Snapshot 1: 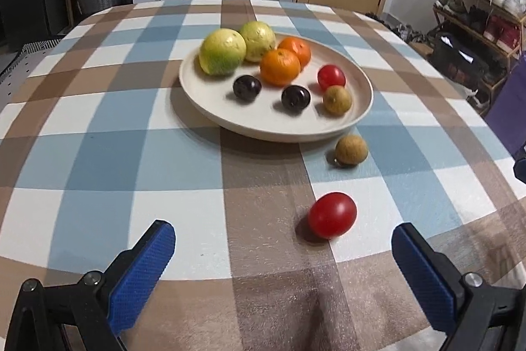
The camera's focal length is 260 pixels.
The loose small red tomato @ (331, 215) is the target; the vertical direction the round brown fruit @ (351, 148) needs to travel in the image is down.
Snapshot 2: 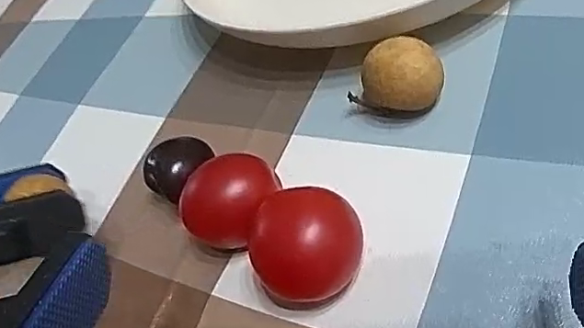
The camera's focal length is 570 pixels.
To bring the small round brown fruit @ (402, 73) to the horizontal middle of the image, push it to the left.
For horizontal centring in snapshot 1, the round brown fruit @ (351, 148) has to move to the left.
